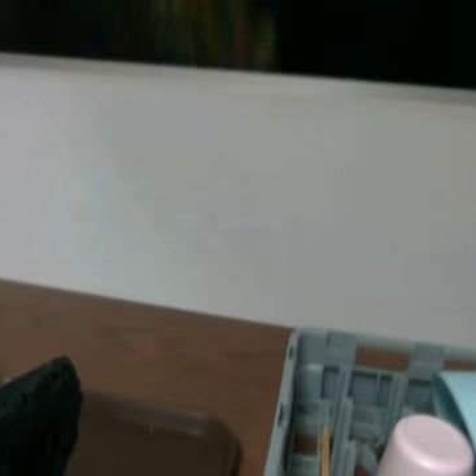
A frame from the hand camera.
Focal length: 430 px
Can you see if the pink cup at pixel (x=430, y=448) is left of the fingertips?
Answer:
no
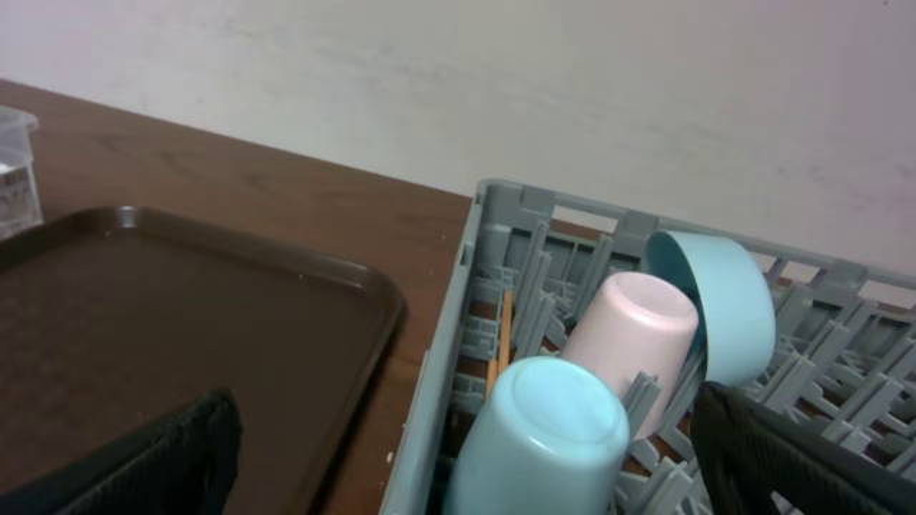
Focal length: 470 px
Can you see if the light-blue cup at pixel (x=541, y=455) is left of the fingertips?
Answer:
no
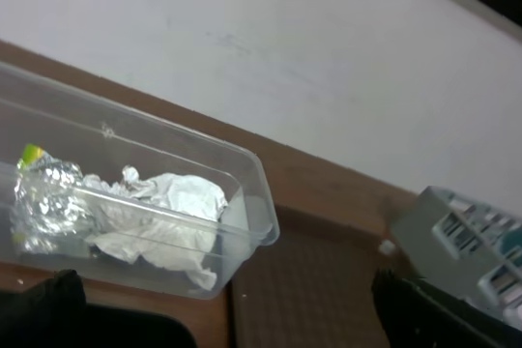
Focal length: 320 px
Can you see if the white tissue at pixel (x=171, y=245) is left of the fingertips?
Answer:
yes
